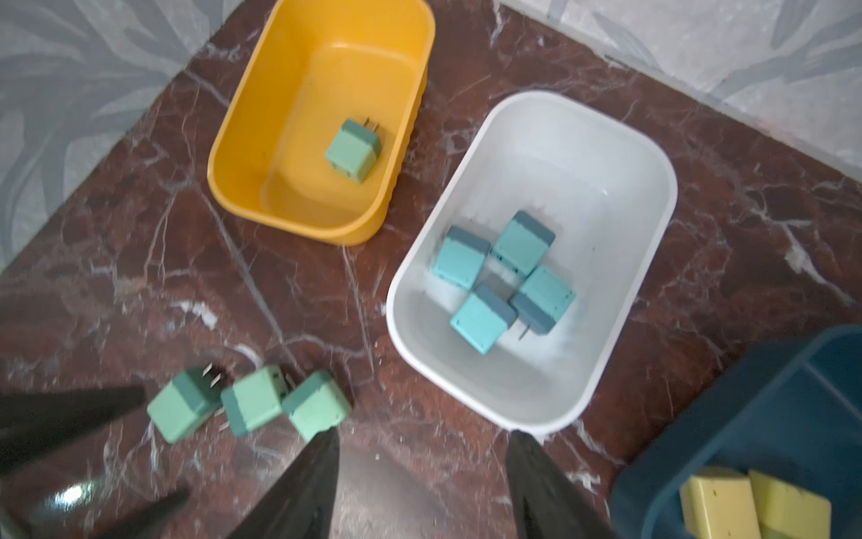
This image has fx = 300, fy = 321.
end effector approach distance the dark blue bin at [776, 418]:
11.8 cm
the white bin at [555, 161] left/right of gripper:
Right
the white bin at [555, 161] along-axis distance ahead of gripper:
26.4 cm
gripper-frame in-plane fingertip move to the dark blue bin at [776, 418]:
Right: 30.0 cm, down: 13.0 cm
